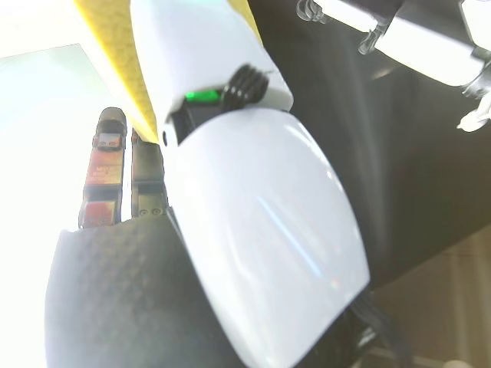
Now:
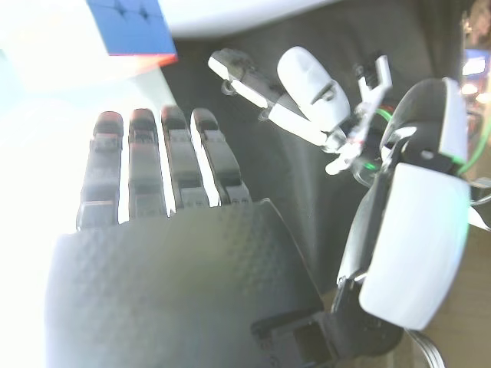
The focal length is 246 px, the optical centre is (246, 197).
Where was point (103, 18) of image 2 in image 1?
out of view
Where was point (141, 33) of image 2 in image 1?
out of view
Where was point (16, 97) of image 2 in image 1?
[25, 94]
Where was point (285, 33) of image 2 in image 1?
out of view
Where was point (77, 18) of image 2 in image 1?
out of view
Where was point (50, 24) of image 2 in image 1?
out of view
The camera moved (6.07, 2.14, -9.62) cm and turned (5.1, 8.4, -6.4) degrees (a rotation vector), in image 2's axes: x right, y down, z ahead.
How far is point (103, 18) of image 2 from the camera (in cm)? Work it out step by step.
Match in image 1: out of view, so can't triangulate
Depth by eye: about 16.9 cm
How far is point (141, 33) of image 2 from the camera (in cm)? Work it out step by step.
Match in image 1: out of view, so can't triangulate
Depth by eye: about 19.3 cm
